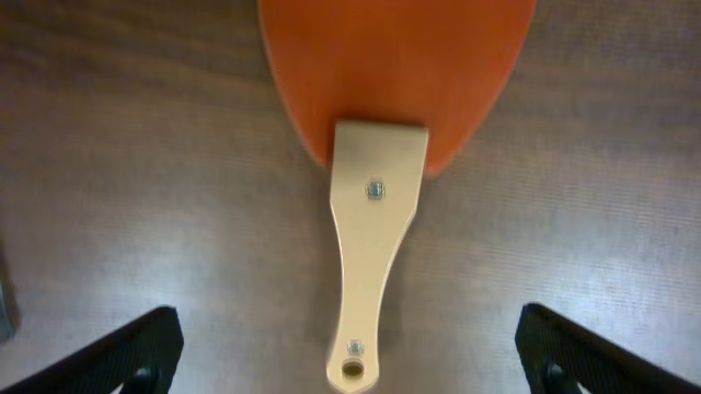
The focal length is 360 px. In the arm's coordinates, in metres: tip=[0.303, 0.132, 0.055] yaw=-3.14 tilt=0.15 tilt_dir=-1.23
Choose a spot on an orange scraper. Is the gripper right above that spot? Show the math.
Orange scraper: pixel (390, 67)
Where the gripper would land: (355, 243)
Offset right in the picture ≈ 0.011 m
Offset up in the picture ≈ 0.067 m
Picture right, in the arm's axes = (cos(yaw), sin(yaw)) = (cos(-3.14), sin(-3.14)) = (-1.000, -0.002)
Picture up, in the arm's axes = (-sin(yaw), cos(yaw)) = (0.002, -1.000)
Move = offset right * picture right + offset up * picture up = 0.011 * (-1.000, -0.002) + 0.067 * (0.002, -1.000) = (-0.011, -0.067) m
Target = tip + move = (0.303, 0.132) + (-0.011, -0.067) = (0.292, 0.065) m
Distance to move = sqrt((-0.011)^2 + (-0.067)^2) = 0.068 m
Lined up (within 0.02 m)? 0.068 >= 0.02, so no
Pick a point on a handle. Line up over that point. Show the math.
Handle: pixel (378, 149)
Where the gripper would land: (355, 243)
Offset right in the picture ≈ 0.008 m
Offset up in the picture ≈ 0.038 m
Picture right, in the arm's axes = (cos(yaw), sin(yaw)) = (cos(-3.14), sin(-3.14)) = (-1.000, -0.002)
Picture up, in the arm's axes = (-sin(yaw), cos(yaw)) = (0.002, -1.000)
Move = offset right * picture right + offset up * picture up = 0.008 * (-1.000, -0.002) + 0.038 * (0.002, -1.000) = (-0.008, -0.038) m
Target = tip + move = (0.303, 0.132) + (-0.008, -0.038) = (0.295, 0.094) m
Distance to move = sqrt((-0.008)^2 + (-0.038)^2) = 0.039 m
Lined up already (within 0.02 m)? 0.039 >= 0.02, so no
